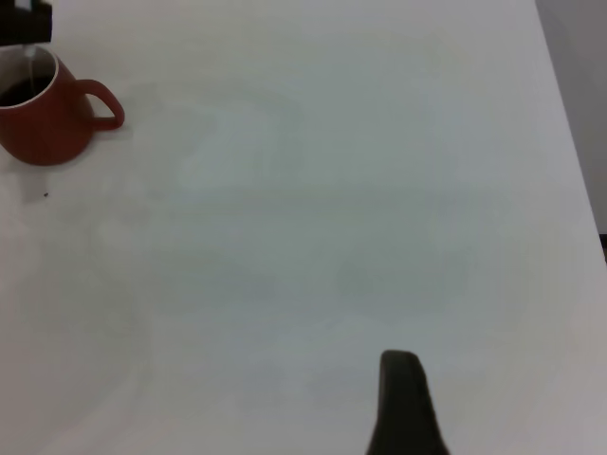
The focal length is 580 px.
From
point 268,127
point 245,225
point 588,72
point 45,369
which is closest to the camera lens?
point 45,369

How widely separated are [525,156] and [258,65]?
0.304m

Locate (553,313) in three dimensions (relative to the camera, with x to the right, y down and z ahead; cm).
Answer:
(22.1, 7.0, 50.4)

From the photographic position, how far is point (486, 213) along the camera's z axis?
0.555 metres

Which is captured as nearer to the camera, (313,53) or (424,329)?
(424,329)

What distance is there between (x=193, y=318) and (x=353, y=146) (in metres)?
0.240

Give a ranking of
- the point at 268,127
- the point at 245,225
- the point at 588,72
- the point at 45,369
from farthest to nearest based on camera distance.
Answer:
1. the point at 588,72
2. the point at 268,127
3. the point at 245,225
4. the point at 45,369

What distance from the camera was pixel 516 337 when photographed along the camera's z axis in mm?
494

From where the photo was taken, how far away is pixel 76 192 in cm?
57.4

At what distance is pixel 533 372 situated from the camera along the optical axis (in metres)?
0.479

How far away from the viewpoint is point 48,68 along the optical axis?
0.561m

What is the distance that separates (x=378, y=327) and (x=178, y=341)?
0.173m

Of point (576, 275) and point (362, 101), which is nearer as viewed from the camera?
point (576, 275)

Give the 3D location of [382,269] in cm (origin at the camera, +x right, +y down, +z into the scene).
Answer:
(7.7, 3.4, 52.7)

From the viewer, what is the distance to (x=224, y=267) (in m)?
0.530

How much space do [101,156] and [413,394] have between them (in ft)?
1.798

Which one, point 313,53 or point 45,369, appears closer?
point 45,369

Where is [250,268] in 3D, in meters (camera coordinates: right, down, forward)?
(-0.044, 0.034, 0.529)

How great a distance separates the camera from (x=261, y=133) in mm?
607

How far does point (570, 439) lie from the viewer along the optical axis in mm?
453

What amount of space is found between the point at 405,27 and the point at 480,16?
9.1 centimetres

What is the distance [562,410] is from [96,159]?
48.7cm

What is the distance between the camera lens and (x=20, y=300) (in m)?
0.517
